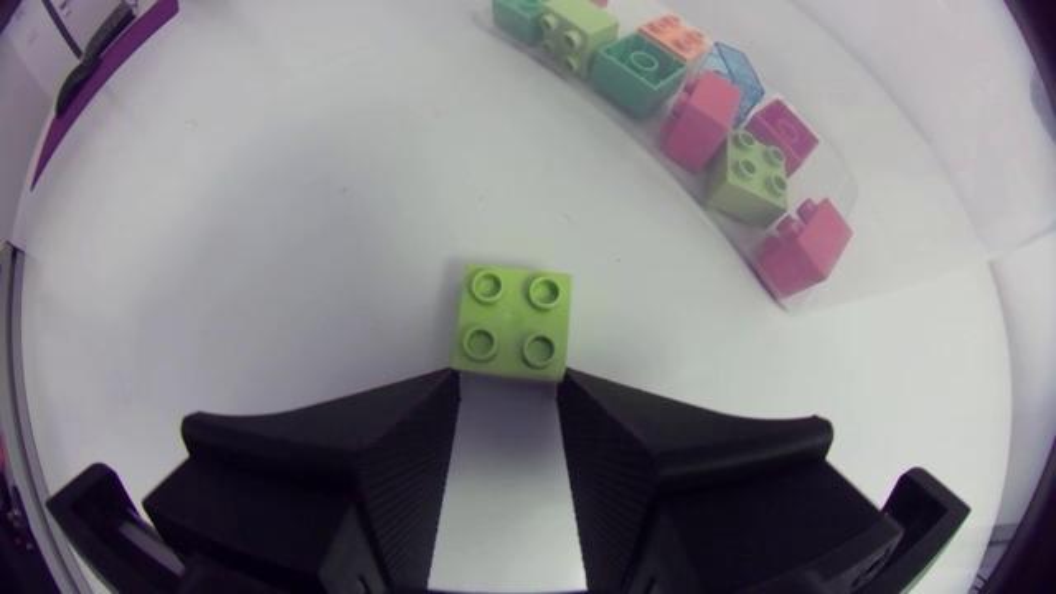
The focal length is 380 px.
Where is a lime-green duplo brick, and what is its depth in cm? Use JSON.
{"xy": [512, 335], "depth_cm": 10.0}
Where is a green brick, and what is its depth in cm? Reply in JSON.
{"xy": [566, 17], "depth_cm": 13.4}
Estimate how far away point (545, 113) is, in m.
0.156
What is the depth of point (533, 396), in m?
0.116
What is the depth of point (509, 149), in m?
0.148
